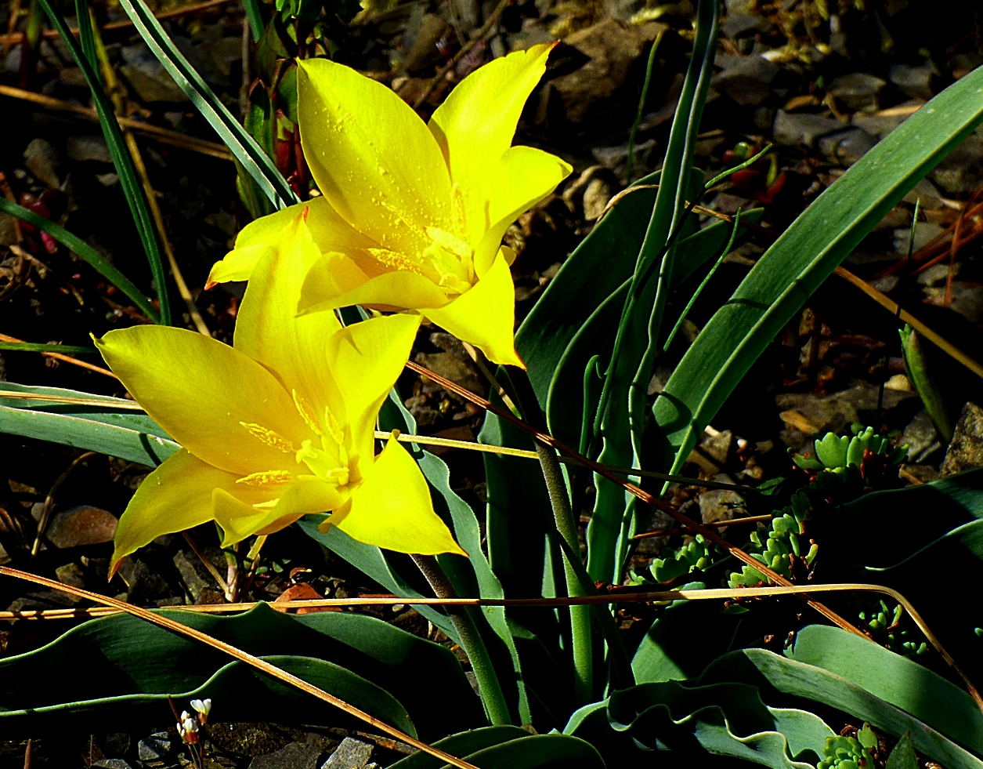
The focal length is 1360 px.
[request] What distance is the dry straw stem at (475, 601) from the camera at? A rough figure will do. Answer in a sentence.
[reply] Judging by eye, the dry straw stem at (475, 601) is 25 centimeters from the camera.
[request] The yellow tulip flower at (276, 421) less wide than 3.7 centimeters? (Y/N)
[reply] N.
